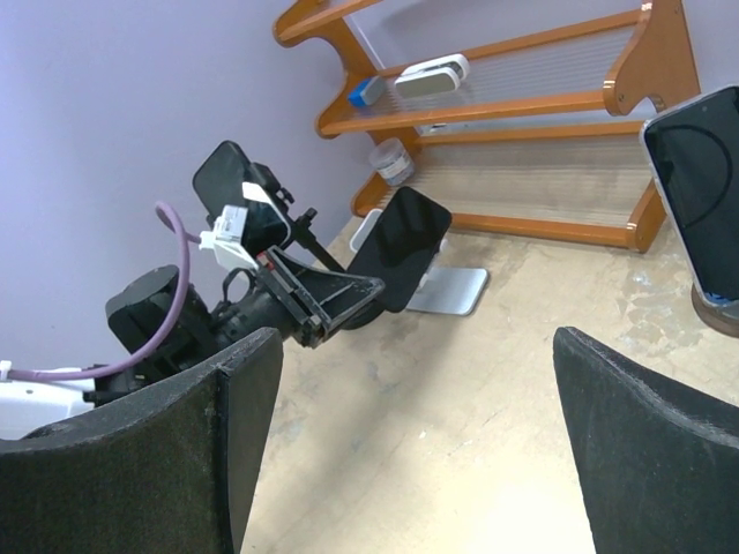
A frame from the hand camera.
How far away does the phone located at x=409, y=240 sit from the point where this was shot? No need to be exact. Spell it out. Fifty-seven centimetres.
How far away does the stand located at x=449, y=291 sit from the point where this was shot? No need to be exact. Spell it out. Sixty centimetres.
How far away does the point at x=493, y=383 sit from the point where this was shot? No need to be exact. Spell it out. Forty-nine centimetres.
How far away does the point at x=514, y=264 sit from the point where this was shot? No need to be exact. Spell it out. Fifty-eight centimetres.
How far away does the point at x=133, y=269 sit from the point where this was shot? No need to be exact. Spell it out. Seventy-four centimetres.
